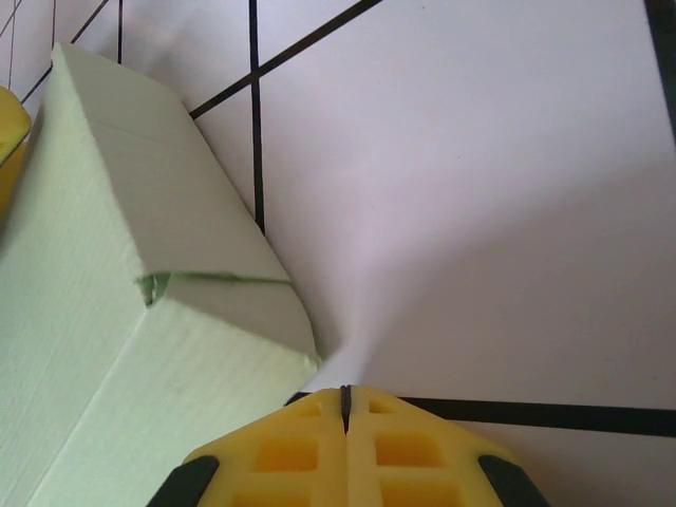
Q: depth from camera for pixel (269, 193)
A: 0.125 m
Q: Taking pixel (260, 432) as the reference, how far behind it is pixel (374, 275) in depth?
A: 0.028 m
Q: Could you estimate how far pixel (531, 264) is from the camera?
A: 0.077 m
